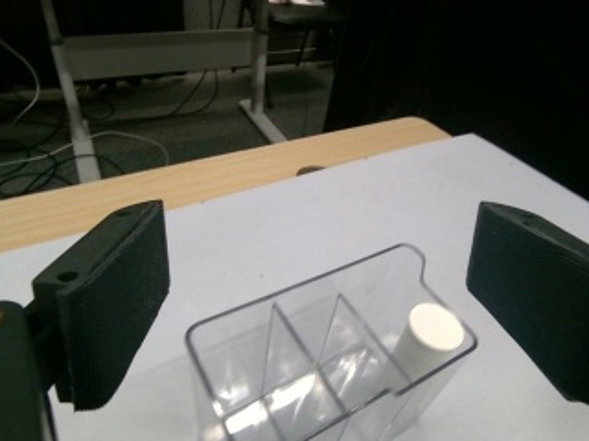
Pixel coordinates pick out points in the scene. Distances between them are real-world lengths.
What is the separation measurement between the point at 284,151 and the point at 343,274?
0.32 meters

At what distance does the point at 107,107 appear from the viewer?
5.762 feet

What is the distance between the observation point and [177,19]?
5.854 feet

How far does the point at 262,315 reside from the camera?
0.606ft

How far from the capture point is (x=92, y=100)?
1786 mm

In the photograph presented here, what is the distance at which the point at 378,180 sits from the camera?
439 millimetres

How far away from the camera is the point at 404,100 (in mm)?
1310

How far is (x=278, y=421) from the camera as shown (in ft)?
0.77

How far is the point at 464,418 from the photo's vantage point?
25.5 centimetres

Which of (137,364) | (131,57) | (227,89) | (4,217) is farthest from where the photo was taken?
(227,89)

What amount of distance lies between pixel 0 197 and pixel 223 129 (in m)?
0.85

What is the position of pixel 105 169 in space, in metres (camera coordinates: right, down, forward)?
(-0.680, -0.183, 1.427)

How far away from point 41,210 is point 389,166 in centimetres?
36.6

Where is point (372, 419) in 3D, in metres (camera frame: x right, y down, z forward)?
(0.034, 0.087, 0.173)

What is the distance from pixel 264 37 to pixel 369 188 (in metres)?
1.37

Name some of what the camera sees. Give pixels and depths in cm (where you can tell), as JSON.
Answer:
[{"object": "box", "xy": [308, 366]}, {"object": "cylinder", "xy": [435, 333], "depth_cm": 19.2}]

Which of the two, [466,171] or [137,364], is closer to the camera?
[137,364]

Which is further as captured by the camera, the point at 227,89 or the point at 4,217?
the point at 227,89
